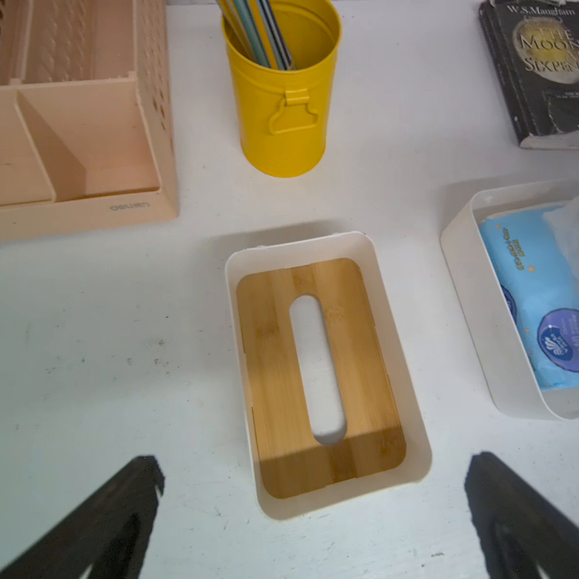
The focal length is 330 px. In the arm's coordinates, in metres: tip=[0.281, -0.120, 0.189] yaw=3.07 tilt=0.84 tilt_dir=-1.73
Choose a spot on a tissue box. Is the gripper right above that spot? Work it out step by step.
Tissue box: pixel (519, 396)
Spot straight below the gripper: (294, 437)
Error right in the picture: about 0.171 m
Error up in the picture: about 0.027 m
Picture right, in the arm's axes = (cos(yaw), sin(yaw)) = (cos(3.07), sin(3.07)) = (-0.997, 0.072)
Picture up, in the arm's axes = (-sin(yaw), cos(yaw)) = (-0.072, -0.997)
Move = error right * picture right + error up * picture up = 0.171 * (-0.997, 0.072) + 0.027 * (-0.072, -0.997) = (-0.172, -0.015) m
Goal = tip + move = (0.281, -0.120) + (-0.172, -0.015) = (0.109, -0.135) m
Distance to move = sqrt((-0.172)^2 + (-0.015)^2) = 0.173 m
Lined up (within 0.02 m)? 0.173 >= 0.02, so no
